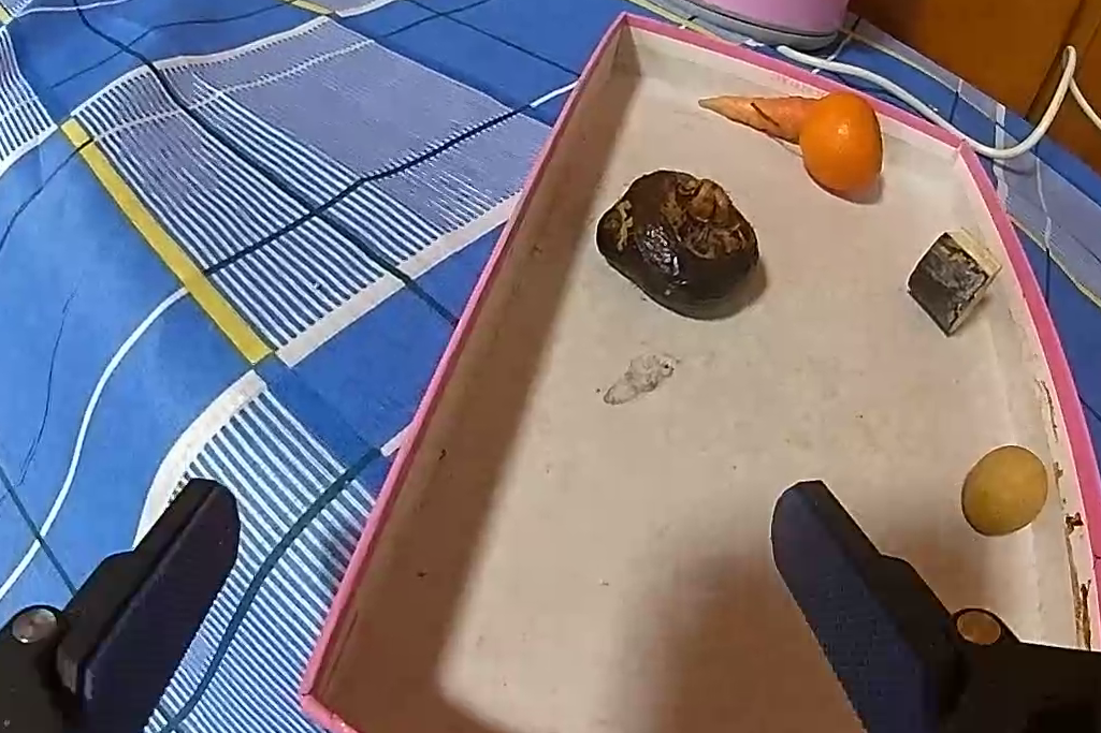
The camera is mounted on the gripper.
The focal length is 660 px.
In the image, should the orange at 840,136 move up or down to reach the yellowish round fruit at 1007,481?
down
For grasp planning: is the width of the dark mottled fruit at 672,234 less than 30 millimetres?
no
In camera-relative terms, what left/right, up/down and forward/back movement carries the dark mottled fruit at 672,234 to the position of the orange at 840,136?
right by 88 millimetres / up by 46 millimetres / forward by 54 millimetres
